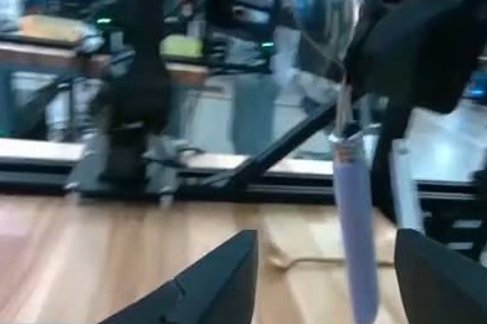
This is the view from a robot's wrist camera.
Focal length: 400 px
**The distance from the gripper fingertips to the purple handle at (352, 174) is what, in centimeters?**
2.9

